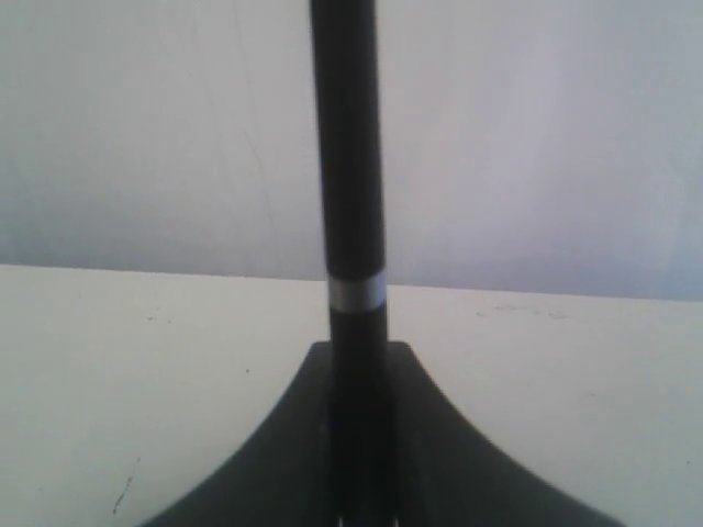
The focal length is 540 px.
Operator: How far apart, point to point, are the point at 583,501 and the point at 598,145? (in centimeters) Number only.
Robot: 33.3
Operator: How far apart, point to point, are the point at 448,191 and the point at 500,254? (in centimeters) Number only.
Robot: 9.9
Operator: How far apart, point to point, are the point at 200,82 and the point at 609,58? (in centimeters) Number only.
Robot: 40.1
